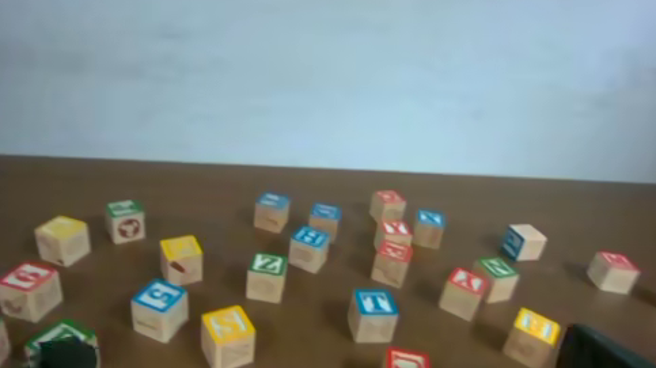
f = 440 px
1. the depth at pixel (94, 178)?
Pixel (94, 178) is at a depth of 52.9 centimetres.
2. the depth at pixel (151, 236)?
Pixel (151, 236) is at a depth of 43.9 centimetres.
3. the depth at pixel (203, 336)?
Pixel (203, 336) is at a depth of 31.2 centimetres.
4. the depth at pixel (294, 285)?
Pixel (294, 285) is at a depth of 40.4 centimetres.
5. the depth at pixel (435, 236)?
Pixel (435, 236) is at a depth of 49.3 centimetres.
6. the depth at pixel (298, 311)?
Pixel (298, 311) is at a depth of 37.5 centimetres.
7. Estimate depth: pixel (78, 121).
The distance from the camera to pixel (78, 121) is 55.0 centimetres.
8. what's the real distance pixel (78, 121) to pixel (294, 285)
Measured point to point, pixel (78, 121) and pixel (294, 285) are 36.5 centimetres apart.
